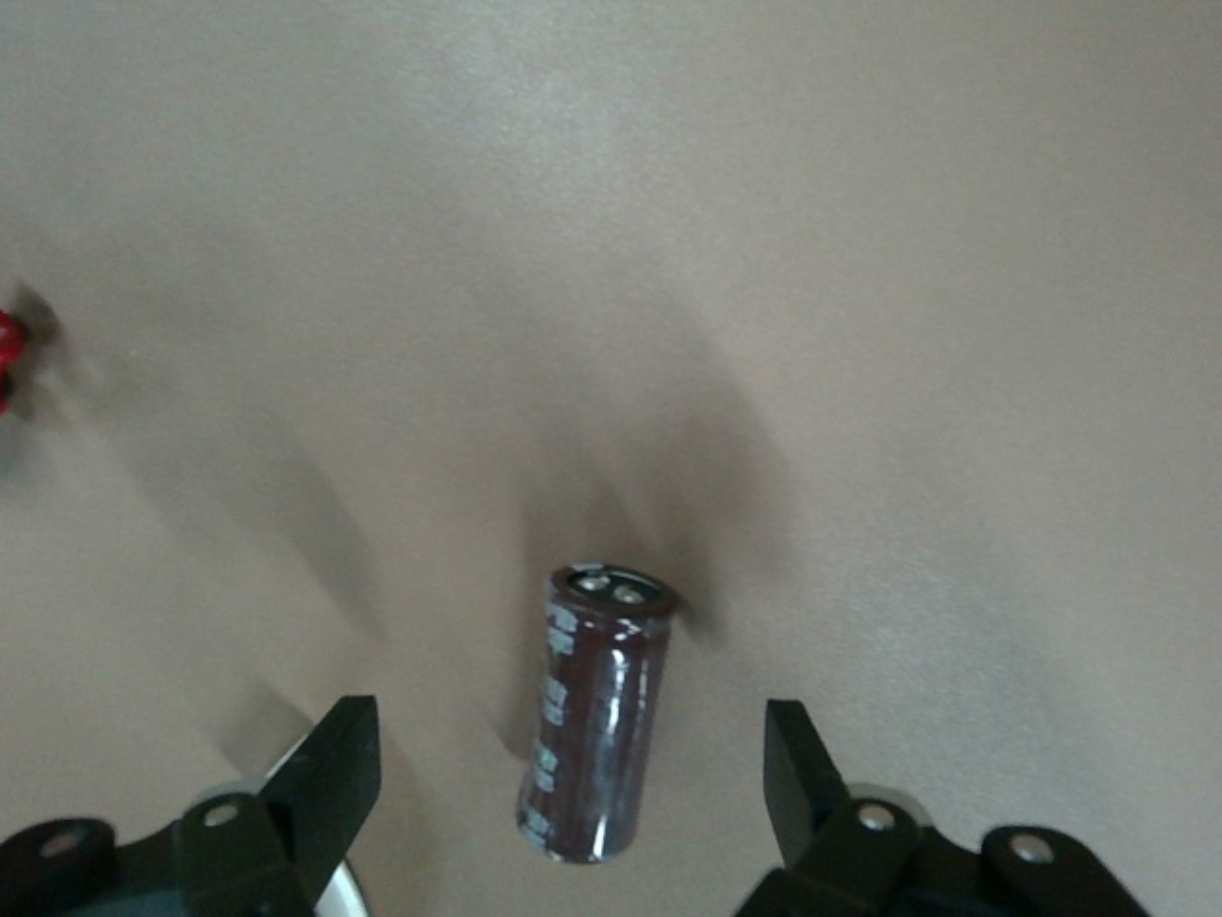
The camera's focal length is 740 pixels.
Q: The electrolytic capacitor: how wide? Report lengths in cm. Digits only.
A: 2.6
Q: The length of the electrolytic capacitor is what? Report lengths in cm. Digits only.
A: 6.7
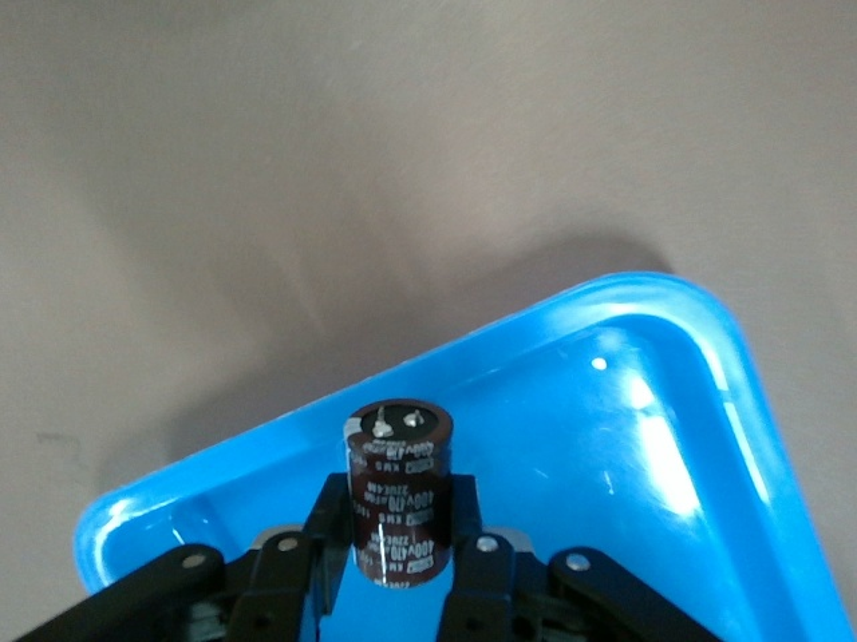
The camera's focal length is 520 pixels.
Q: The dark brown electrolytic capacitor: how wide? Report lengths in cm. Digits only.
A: 2.7
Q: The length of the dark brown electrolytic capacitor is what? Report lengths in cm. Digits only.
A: 5.1
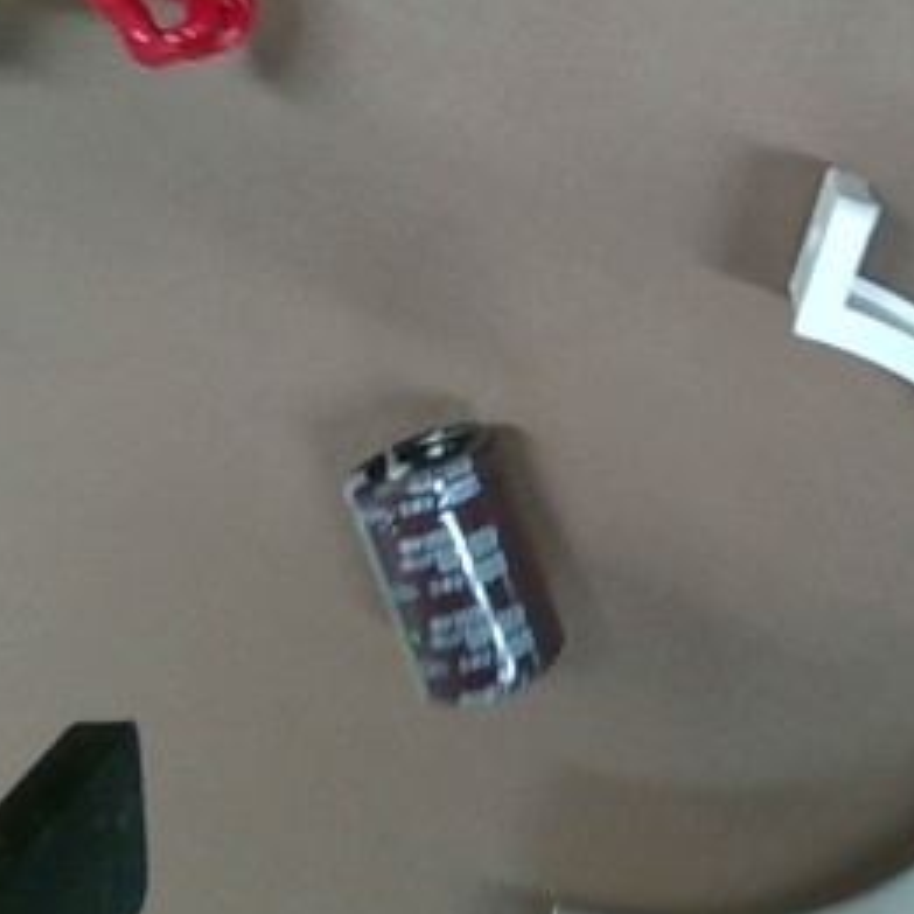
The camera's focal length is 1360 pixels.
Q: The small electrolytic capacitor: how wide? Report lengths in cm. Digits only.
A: 2.8
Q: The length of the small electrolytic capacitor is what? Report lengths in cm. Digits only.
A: 5.2
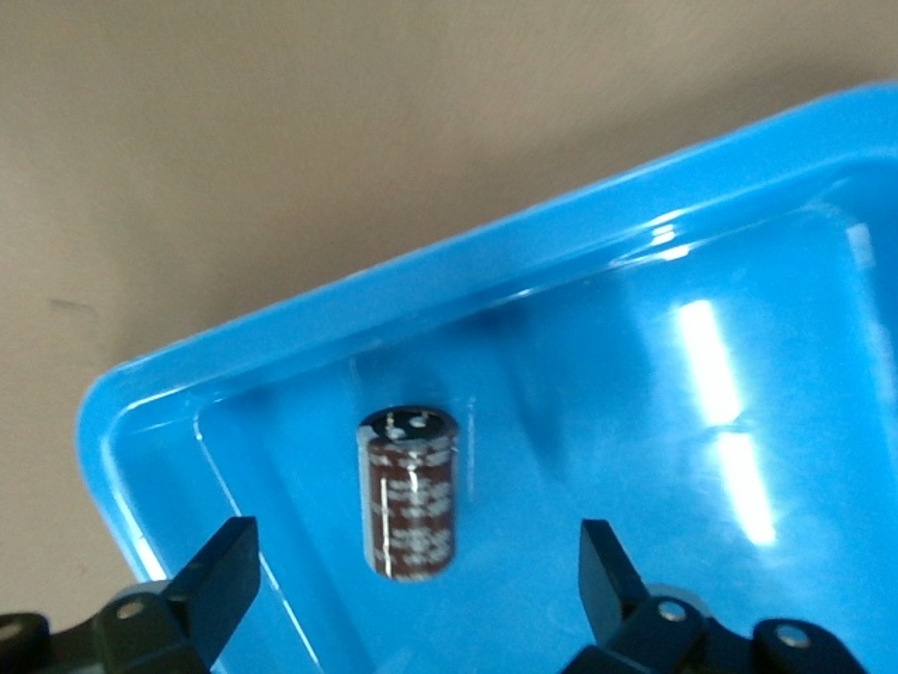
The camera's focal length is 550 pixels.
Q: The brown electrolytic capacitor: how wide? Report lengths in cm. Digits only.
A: 2.8
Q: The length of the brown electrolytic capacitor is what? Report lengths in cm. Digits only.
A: 5.4
